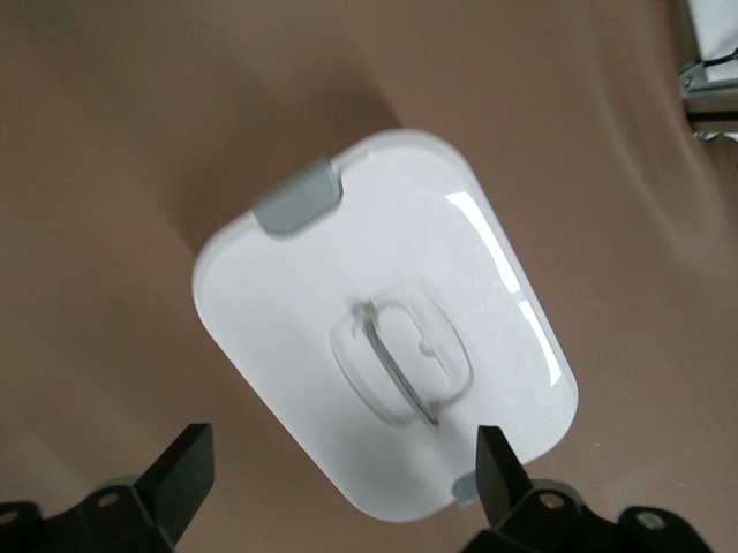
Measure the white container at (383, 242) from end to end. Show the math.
True size ≈ 23.7 cm
Opposite edges: (263, 399), (517, 262)
Size in the image = sqrt((517 - 263)^2 + (399 - 262)^2) = 289 px
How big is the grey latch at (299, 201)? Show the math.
True size ≈ 6.3 cm
Opposite edges: (262, 225), (336, 178)
Size in the image = sqrt((336 - 262)^2 + (225 - 178)^2) = 88 px
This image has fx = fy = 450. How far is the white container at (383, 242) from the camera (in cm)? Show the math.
Distance = focal length * true size / size in the image = 450 * 23.7 / 289 = 36.9 cm
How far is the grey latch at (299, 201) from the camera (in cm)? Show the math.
Distance = focal length * true size / size in the image = 450 * 6.3 / 88 = 32.2 cm
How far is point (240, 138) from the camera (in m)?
0.45
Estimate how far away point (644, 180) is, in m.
0.50
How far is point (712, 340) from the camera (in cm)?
58.0
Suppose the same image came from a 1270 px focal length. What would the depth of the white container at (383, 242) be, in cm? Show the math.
Distance = focal length * true size / size in the image = 1270 * 23.7 / 289 = 104.1 cm
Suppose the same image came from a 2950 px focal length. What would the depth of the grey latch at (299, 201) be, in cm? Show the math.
Distance = focal length * true size / size in the image = 2950 * 6.3 / 88 = 211.2 cm
